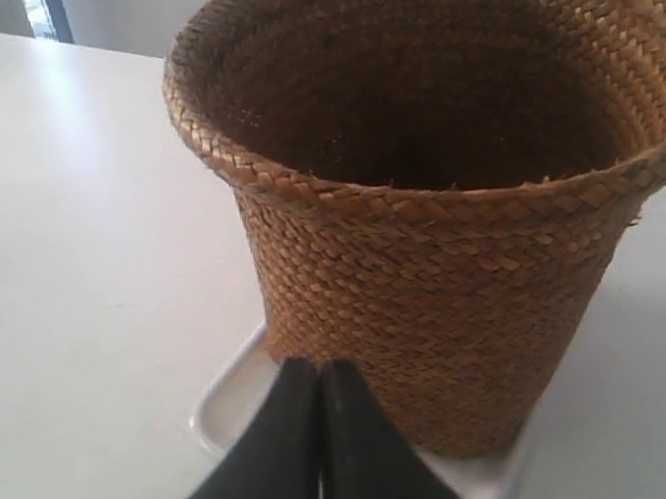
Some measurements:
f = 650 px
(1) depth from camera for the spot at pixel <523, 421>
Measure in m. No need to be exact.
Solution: About 0.42m
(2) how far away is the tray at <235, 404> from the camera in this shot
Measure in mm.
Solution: About 425mm
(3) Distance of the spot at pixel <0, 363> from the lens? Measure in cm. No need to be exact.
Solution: About 46cm
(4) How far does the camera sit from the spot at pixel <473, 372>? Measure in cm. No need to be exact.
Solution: About 33cm
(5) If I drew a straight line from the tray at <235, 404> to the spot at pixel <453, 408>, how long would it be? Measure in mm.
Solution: About 147mm
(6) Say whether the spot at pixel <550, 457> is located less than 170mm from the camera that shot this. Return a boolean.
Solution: False
